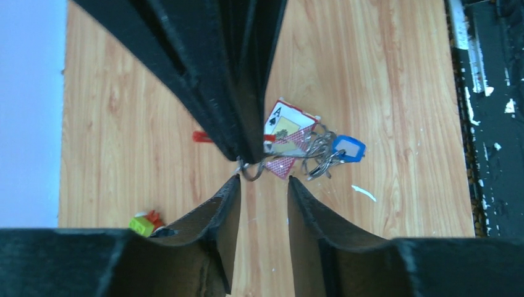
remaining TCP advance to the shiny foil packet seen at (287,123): 172 millimetres
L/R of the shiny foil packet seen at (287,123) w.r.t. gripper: right
